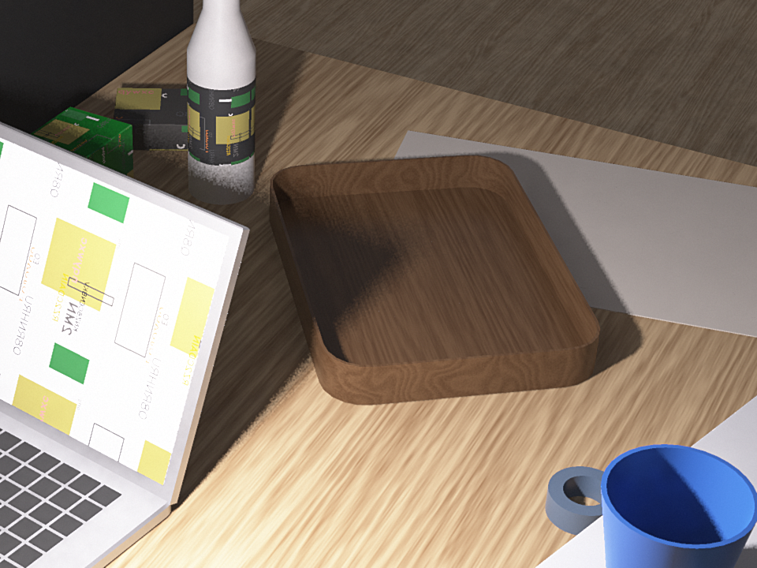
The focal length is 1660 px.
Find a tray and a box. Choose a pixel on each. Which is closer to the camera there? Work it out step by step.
Tray: pixel (427, 281), depth ≈ 139.8 cm
Box: pixel (154, 117), depth ≈ 156.3 cm
Depths: 139.8 < 156.3
Closer: tray
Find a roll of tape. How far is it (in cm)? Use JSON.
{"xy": [572, 487], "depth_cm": 117.5}
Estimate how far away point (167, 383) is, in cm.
112.8
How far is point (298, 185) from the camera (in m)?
1.494
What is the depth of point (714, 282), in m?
1.425
